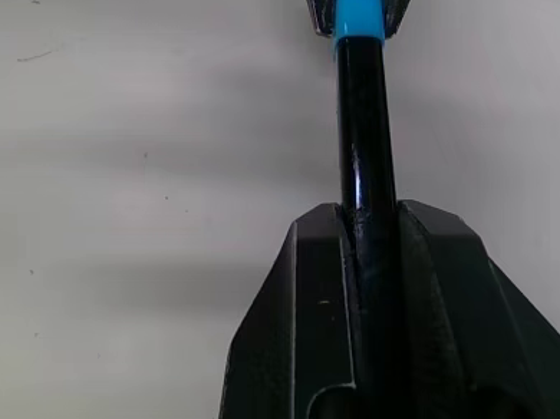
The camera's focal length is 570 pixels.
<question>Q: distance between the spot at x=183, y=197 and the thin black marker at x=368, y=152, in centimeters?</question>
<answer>approx. 9.2 centimeters</answer>
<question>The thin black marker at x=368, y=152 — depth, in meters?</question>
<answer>approx. 0.097 meters</answer>
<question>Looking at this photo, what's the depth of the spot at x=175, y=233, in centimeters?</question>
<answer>approx. 17.3 centimeters</answer>
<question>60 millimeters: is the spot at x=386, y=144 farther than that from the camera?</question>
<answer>yep</answer>
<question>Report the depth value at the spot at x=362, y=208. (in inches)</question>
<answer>approx. 3.6 inches</answer>
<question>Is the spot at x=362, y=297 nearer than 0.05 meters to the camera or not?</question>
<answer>nope</answer>
